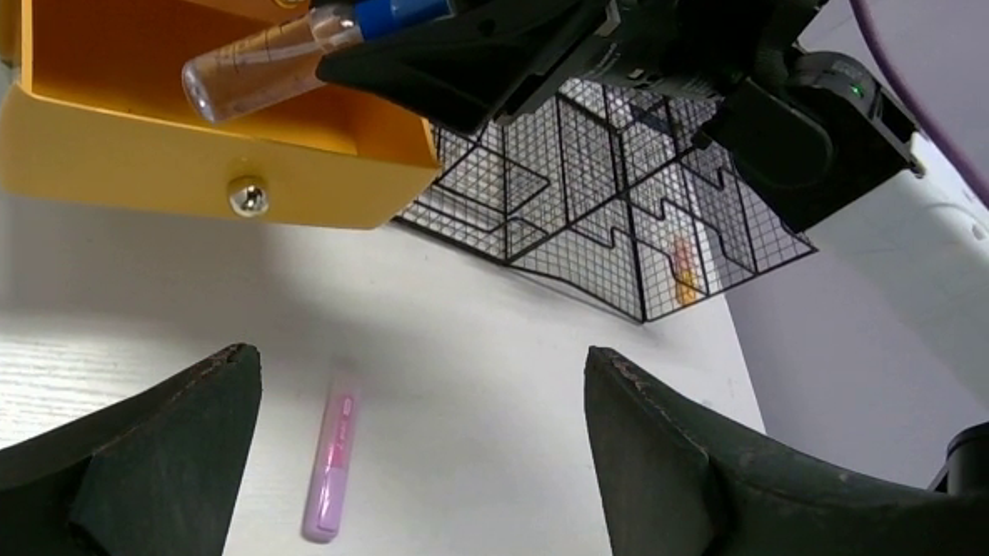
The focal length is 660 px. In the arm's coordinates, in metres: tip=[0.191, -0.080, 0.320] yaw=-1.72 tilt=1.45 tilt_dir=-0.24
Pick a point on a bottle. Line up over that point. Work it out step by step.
Bottle: pixel (281, 49)
Going straight down, the gripper lands at: (97, 541)
Gap right in the picture ≈ -0.017 m (as if seen from straight overhead; perspective puts the point's pixel right of the landing spot)
Gap up in the picture ≈ 0.176 m
Picture right, in the arm's axes = (cos(yaw), sin(yaw)) = (cos(-1.72), sin(-1.72)) = (-0.149, -0.989)
Picture up, in the arm's axes = (-sin(yaw), cos(yaw)) = (0.989, -0.149)
Move = gap right × picture right + gap up × picture up = -0.017 × (-0.149, -0.989) + 0.176 × (0.989, -0.149) = (0.177, -0.009) m
Target = tip + move = (0.191, -0.080) + (0.177, -0.009) = (0.368, -0.089) m
Length of the move = √(0.177² + (-0.009)²) = 0.177 m
Lined up before the move (within 0.02 m)? 0.177 ≥ 0.02, so no
